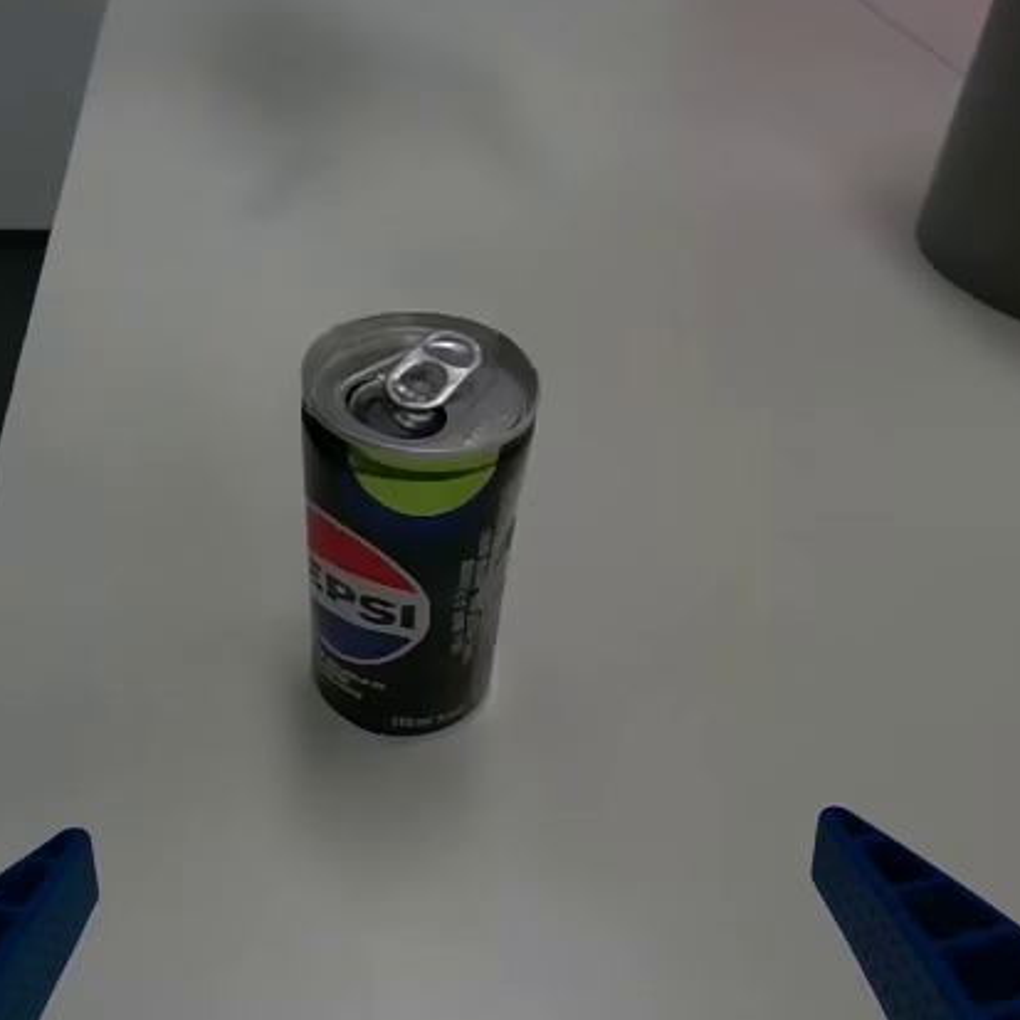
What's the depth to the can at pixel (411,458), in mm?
Approximately 194mm.

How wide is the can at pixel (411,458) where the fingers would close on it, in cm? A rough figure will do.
5cm, roughly.

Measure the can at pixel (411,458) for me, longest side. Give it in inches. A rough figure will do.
4in.

